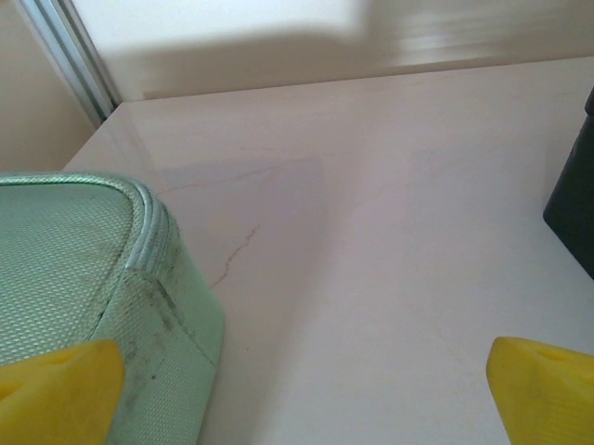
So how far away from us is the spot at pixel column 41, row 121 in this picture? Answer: I'd estimate 15.5 in.
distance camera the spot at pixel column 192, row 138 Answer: That's 14.4 in.
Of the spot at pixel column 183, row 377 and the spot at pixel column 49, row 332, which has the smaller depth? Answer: The spot at pixel column 49, row 332 is closer to the camera.
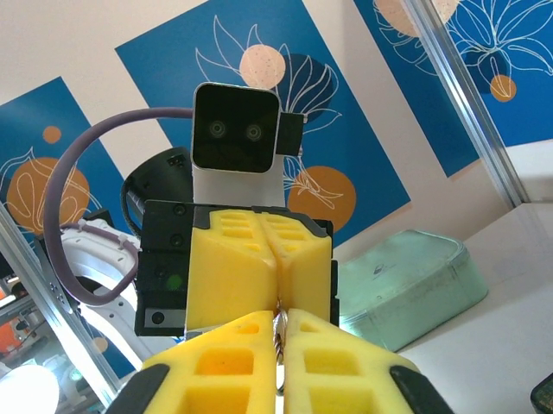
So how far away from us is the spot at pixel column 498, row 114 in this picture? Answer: I'd estimate 30.3 in.
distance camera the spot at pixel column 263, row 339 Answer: That's 2.9 in.
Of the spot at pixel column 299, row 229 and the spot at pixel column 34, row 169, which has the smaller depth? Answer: The spot at pixel column 299, row 229 is closer to the camera.
